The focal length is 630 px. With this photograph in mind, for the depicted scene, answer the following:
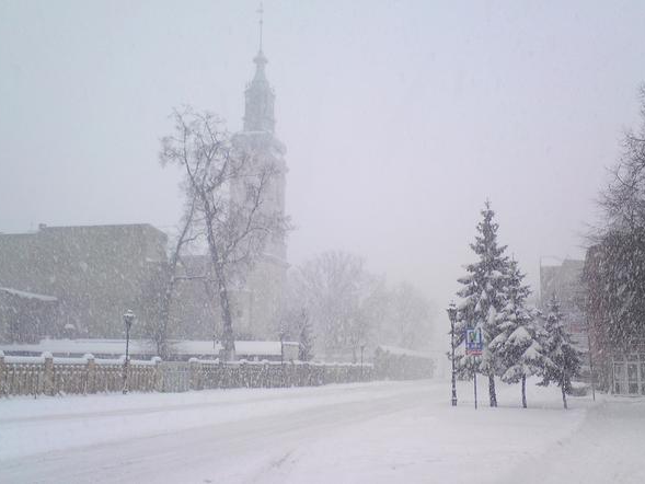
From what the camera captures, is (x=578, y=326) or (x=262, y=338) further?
(x=262, y=338)

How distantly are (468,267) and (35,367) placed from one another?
1699 centimetres

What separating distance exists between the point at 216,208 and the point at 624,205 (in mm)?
22915

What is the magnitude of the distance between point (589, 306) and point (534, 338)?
886 centimetres

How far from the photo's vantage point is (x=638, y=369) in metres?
40.7

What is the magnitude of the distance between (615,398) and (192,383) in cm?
2480

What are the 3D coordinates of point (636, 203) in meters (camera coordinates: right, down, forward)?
(10.56, -1.31, 21.37)

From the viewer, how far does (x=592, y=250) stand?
106 ft

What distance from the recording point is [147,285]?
54630 millimetres

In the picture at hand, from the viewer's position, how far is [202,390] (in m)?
31.0

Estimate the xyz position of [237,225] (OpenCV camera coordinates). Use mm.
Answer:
(-5235, -1041, 38543)

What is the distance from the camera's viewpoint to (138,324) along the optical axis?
5816cm

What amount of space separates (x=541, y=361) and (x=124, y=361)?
665 inches

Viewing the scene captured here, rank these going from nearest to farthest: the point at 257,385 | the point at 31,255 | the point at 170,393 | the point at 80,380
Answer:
the point at 80,380 → the point at 170,393 → the point at 257,385 → the point at 31,255

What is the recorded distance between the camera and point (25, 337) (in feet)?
195

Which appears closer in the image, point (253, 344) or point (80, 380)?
point (80, 380)

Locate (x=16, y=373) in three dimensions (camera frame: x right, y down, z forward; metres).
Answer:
(-9.96, 4.30, 20.38)

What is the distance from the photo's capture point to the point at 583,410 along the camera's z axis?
83.7 ft

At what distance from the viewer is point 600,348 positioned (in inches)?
1487

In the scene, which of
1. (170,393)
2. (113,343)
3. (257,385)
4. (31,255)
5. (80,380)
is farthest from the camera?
(31,255)

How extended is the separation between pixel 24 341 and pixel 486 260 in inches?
1926

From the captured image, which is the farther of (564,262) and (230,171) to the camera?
(564,262)

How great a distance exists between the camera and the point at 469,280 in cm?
2662
